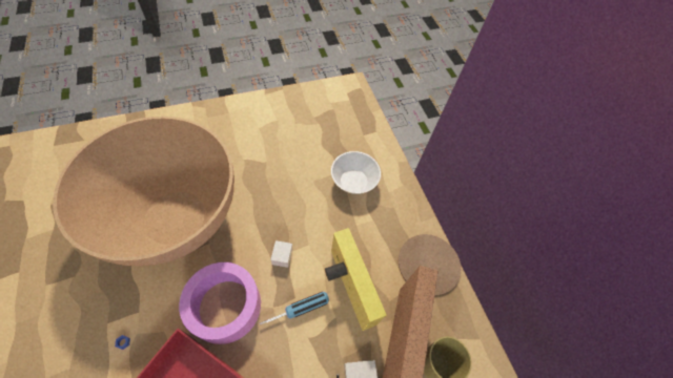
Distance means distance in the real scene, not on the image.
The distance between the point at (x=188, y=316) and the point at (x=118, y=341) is 114 mm.
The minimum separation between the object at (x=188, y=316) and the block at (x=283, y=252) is 39 mm.
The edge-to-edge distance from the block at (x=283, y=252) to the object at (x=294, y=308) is 58 mm.
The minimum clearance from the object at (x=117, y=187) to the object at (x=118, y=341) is 101 mm.
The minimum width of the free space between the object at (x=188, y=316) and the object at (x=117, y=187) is 29 mm.
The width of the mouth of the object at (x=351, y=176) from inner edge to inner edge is 84 mm.
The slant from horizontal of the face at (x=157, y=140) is 71 deg.
